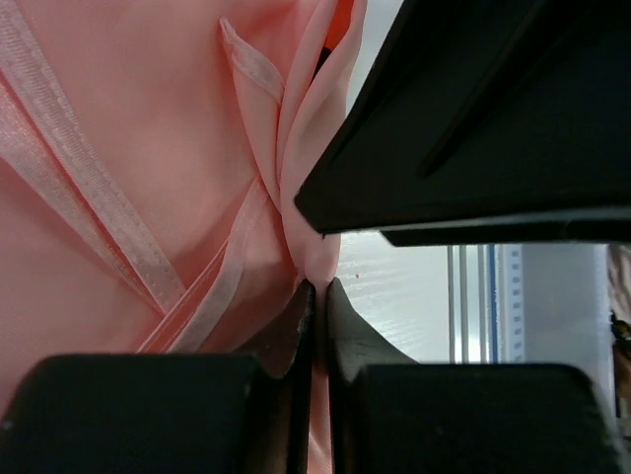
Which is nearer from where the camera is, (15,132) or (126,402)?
(126,402)

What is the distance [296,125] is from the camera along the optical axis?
0.449ft

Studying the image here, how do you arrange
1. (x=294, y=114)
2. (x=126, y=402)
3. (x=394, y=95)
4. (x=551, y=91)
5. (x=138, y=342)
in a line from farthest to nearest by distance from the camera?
(x=294, y=114) → (x=138, y=342) → (x=394, y=95) → (x=551, y=91) → (x=126, y=402)

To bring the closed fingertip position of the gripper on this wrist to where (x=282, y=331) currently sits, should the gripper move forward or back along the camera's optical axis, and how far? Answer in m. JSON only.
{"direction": "back", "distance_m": 0.054}

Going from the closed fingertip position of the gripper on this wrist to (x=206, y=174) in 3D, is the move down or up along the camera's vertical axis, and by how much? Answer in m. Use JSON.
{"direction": "up", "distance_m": 0.039}

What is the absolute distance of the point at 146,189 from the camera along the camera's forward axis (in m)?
0.111

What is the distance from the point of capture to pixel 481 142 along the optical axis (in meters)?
0.072

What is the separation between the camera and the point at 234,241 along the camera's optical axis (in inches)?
5.08

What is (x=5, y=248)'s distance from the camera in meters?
0.088

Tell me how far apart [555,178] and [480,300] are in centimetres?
23.4

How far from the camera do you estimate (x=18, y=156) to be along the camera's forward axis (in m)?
0.090

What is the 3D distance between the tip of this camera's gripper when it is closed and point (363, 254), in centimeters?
4.3

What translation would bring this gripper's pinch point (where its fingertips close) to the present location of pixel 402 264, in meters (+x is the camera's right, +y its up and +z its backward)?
(0.046, 0.005, -0.060)

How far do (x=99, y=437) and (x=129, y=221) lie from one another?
0.088 metres

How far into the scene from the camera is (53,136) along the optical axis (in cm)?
9.5

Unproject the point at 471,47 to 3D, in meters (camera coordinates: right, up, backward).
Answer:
(0.029, 0.037, -0.074)

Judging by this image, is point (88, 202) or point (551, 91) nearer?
point (551, 91)

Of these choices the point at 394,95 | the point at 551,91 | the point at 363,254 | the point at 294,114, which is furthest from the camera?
the point at 363,254

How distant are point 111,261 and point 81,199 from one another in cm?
1.8

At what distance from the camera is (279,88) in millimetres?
139

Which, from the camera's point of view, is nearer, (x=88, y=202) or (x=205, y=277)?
(x=88, y=202)

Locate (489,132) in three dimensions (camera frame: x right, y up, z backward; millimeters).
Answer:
(31, 20, -71)

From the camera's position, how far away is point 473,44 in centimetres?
7.4

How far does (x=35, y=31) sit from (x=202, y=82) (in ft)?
0.144

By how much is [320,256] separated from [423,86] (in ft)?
0.254

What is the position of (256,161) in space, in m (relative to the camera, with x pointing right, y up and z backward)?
(-0.022, 0.027, -0.135)
